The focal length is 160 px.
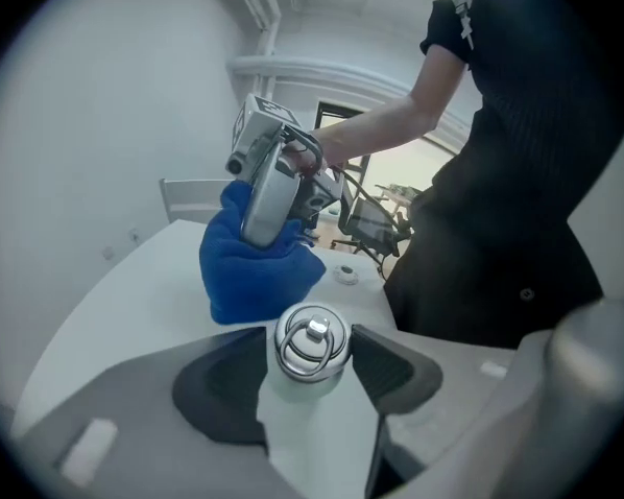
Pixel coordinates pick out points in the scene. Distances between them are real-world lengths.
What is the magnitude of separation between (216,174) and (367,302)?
224.4 centimetres

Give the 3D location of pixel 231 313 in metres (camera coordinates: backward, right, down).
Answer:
(-0.086, -0.050, 0.040)

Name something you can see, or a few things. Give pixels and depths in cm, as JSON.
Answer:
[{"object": "cloth", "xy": [252, 264], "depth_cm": 8.9}]

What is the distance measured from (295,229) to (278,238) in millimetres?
22

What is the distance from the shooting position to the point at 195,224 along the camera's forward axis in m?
0.40

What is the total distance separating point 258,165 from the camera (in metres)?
0.15

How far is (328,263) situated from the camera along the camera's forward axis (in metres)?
0.38

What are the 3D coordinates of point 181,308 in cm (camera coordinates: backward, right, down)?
(-20.3, -21.4, 9.8)

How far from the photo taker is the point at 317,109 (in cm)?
185.8

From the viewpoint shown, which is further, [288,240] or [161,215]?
[161,215]

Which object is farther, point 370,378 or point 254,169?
point 254,169

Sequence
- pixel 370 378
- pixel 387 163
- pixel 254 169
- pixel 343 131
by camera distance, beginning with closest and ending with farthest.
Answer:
pixel 370 378 < pixel 254 169 < pixel 343 131 < pixel 387 163

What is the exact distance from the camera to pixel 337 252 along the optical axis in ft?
1.42

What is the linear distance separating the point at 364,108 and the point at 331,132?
272.6 cm

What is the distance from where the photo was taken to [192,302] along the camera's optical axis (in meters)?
0.22

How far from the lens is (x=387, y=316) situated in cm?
28.0

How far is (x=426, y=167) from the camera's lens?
225.1cm

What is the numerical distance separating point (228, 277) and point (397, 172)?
117.78 inches
